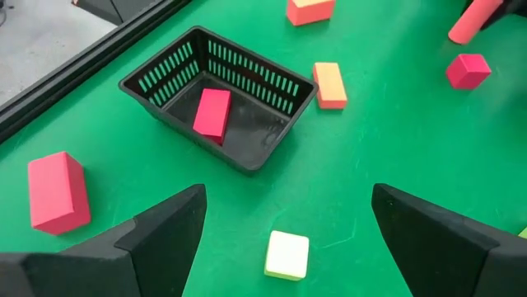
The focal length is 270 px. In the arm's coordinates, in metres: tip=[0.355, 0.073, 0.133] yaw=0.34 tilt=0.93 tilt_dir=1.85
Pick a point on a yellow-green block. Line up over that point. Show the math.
Yellow-green block: at (287, 255)
Going straight down, the gripper lands at: (267, 256)
Gap right in the image ≈ 0.016 m
Gap up in the image ≈ 0.001 m
Image right, in the arm's axes = (cos(yaw), sin(yaw)) = (cos(0.34), sin(0.34)) = (0.943, 0.333)
Image up, in the arm's axes = (-sin(yaw), cos(yaw)) = (-0.333, 0.943)
Move = gap right × image right + gap up × image up = 0.016 × (0.943, 0.333) + 0.001 × (-0.333, 0.943) = (0.015, 0.006) m
New position = tip + move = (0.355, 0.073) + (0.015, 0.006) = (0.370, 0.079) m
Distance to move = √(0.015² + 0.006²) = 0.016 m
Already lined up (within 0.02 m)? 0.016 < 0.02, so yes
